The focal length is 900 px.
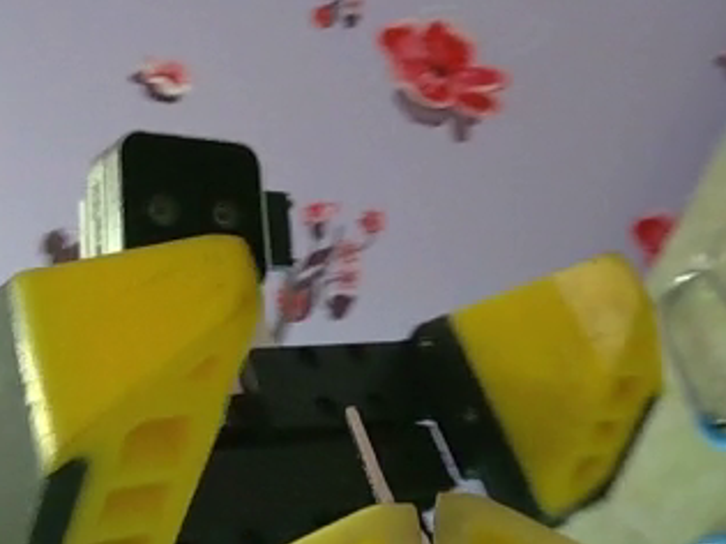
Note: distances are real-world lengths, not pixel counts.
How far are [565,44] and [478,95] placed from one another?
0.298 ft

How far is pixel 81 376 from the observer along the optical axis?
132mm

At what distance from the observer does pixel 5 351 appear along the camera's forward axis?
0.143 metres

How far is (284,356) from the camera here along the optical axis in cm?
23.4

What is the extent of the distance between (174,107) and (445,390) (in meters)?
0.552

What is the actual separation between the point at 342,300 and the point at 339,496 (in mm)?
540

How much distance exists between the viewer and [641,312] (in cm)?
19.5

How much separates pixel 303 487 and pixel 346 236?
1.795ft

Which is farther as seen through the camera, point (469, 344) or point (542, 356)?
point (469, 344)

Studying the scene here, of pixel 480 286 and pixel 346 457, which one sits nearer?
pixel 346 457

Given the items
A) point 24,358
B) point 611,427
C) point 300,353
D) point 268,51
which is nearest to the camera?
point 24,358

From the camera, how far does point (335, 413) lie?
231 mm

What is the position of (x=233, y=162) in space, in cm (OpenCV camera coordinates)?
(-3.6, -3.1, 24.9)

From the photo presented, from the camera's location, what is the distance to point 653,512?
20.65 inches

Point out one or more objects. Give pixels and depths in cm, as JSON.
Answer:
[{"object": "key", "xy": [365, 452], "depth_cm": 22.8}]

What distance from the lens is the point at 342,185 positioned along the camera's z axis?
0.755 meters

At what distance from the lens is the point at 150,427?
0.139 m

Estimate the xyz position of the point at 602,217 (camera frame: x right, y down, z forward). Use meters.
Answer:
(0.209, -0.047, 0.772)
